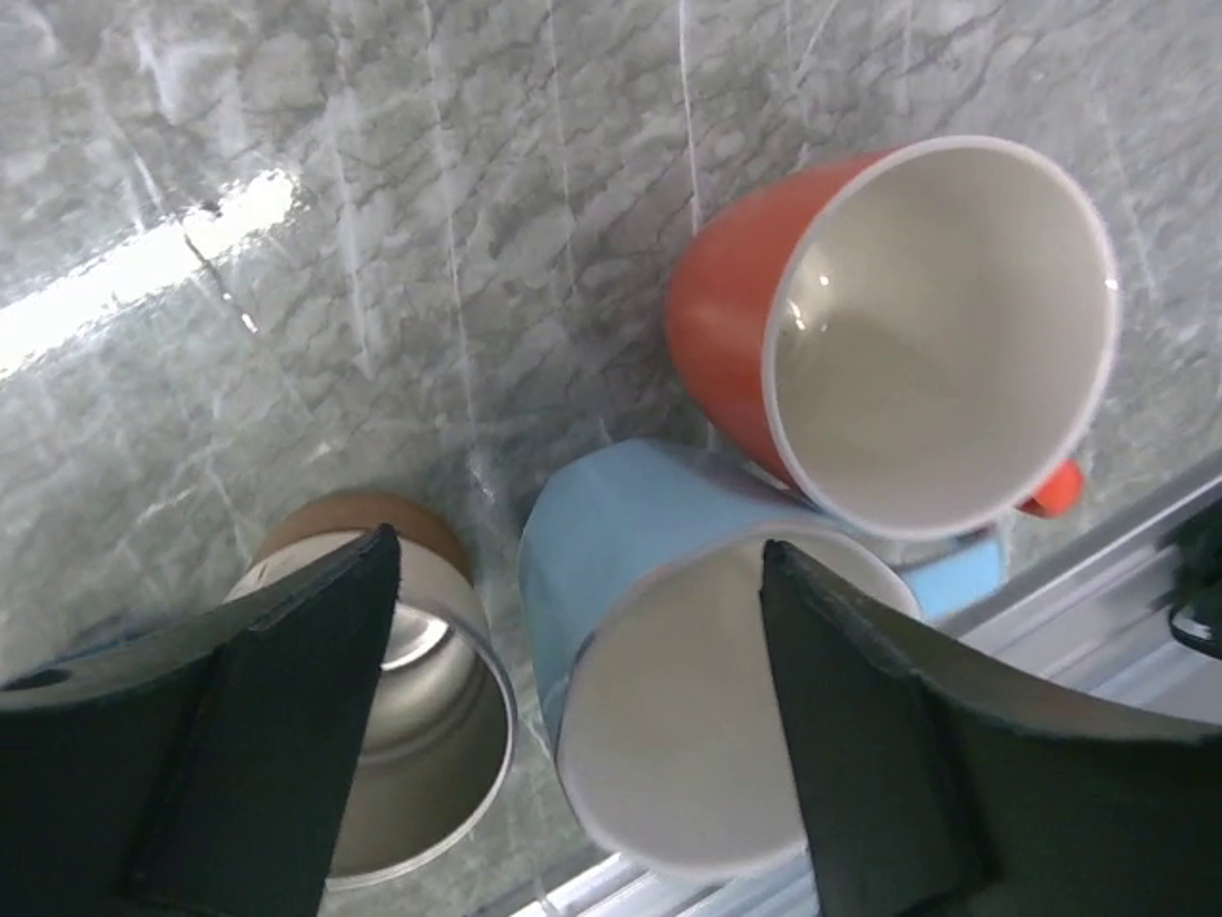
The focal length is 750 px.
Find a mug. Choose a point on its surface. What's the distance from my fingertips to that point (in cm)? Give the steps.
Where the fingertips would meet: pixel (578, 552), depth ~ 14.9 cm
Mug: pixel (892, 323), depth ~ 21.2 cm
Ahead = object depth - fingertip depth = 21.2 - 14.9 = 6.3 cm
Right of the fingertips ~ 8.7 cm
Down from the fingertips ~ -5.7 cm
Total distance = sqrt(ahead**2 + right**2 + down**2) = sqrt(6.3**2 + 8.7**2 + (-5.7)**2) = 12.2 cm
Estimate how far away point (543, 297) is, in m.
0.230
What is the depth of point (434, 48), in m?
0.204
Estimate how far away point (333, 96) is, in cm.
20.2
